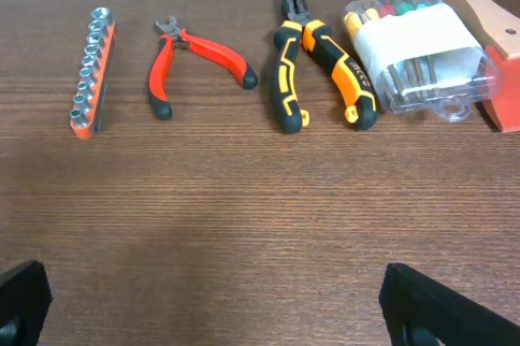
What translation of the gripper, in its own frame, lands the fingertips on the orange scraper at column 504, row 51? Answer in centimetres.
Right: 20.9 cm, up: 3.4 cm and forward: 18.4 cm.
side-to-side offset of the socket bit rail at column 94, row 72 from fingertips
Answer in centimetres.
Left: 8.9 cm.
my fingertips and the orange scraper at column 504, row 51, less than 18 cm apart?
No.
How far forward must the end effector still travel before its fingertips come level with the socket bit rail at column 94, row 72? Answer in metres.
0.191 m.
